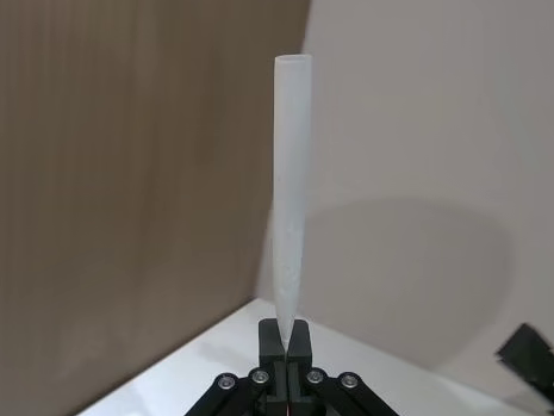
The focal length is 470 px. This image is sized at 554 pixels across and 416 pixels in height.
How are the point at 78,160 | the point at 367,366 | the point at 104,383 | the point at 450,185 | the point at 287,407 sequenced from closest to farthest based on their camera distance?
the point at 287,407 < the point at 78,160 < the point at 104,383 < the point at 450,185 < the point at 367,366

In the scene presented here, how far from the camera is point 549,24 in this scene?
511mm

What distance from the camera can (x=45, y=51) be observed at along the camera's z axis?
1.057 ft

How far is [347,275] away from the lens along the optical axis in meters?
0.697

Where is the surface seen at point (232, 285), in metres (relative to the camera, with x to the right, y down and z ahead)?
(-0.066, 0.117, 0.698)

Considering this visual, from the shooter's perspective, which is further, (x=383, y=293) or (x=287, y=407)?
(x=383, y=293)

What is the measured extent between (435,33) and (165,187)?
367 millimetres

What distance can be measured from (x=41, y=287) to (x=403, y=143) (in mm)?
460

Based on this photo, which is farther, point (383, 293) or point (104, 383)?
point (383, 293)

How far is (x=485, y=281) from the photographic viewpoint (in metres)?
0.605

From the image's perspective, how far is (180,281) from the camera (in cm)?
56.5

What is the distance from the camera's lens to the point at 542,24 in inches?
20.27

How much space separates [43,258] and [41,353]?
9.2 centimetres

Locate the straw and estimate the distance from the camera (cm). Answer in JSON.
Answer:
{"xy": [291, 181], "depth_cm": 15.9}

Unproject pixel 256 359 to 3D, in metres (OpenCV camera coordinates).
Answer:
(-0.027, 0.203, 0.617)

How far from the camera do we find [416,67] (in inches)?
23.24

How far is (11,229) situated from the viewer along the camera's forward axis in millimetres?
337

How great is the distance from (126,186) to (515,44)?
0.448 m
